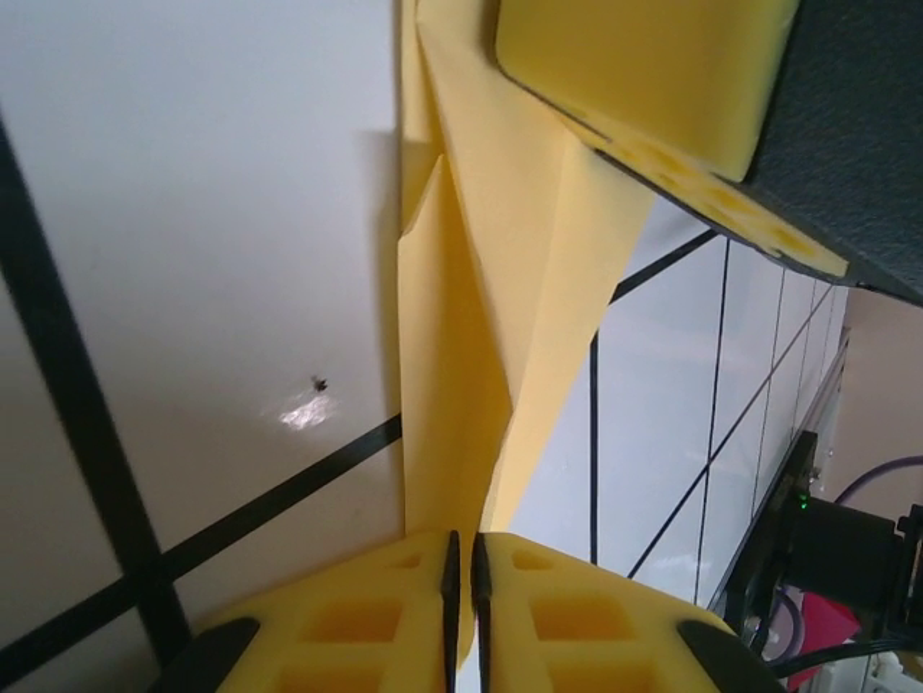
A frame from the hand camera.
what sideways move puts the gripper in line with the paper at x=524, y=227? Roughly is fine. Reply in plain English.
Best guess: 1 centimeter to the right.
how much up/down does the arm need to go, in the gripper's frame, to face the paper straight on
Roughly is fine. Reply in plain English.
Offset is 5 centimeters up.
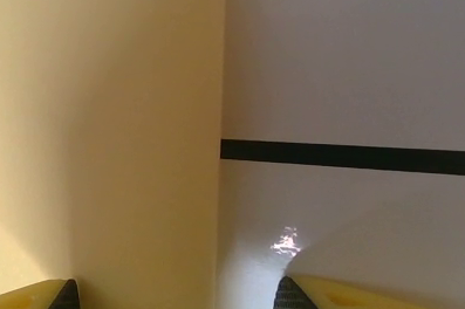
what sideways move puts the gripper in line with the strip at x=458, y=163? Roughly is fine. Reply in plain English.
Best guess: 4 centimeters to the right.
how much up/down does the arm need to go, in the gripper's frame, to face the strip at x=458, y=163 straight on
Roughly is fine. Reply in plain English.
Offset is 4 centimeters up.
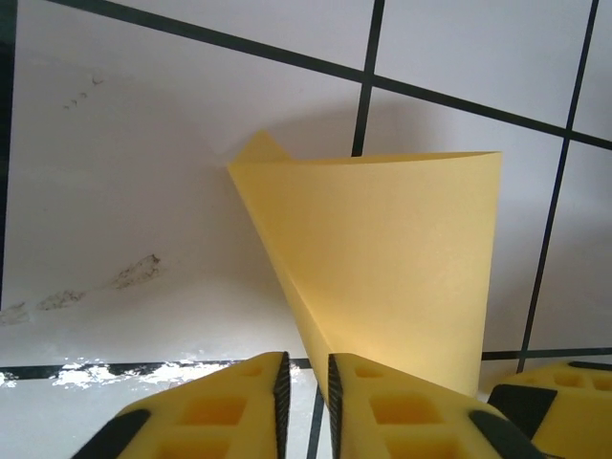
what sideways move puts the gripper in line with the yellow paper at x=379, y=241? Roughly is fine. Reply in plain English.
Best guess: 2 centimeters to the right.
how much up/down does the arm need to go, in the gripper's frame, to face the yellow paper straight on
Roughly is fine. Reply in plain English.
Offset is 2 centimeters up.
